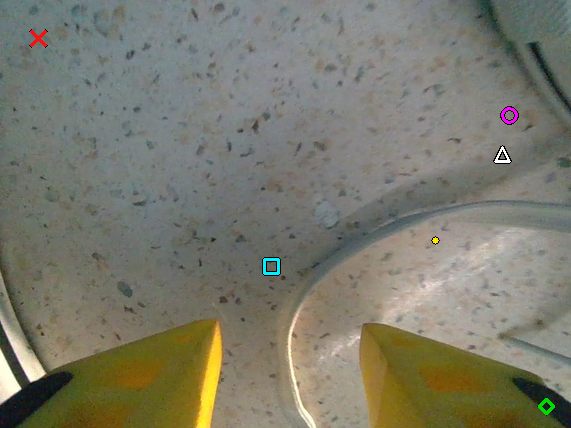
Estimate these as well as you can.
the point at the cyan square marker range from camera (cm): 10.4
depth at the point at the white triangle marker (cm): 10.1
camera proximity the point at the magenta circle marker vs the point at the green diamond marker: point at the green diamond marker
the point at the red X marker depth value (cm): 9.1
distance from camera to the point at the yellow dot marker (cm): 10.5
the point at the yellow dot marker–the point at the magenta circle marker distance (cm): 4.2
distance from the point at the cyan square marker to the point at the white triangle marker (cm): 7.6
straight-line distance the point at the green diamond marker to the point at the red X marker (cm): 13.7
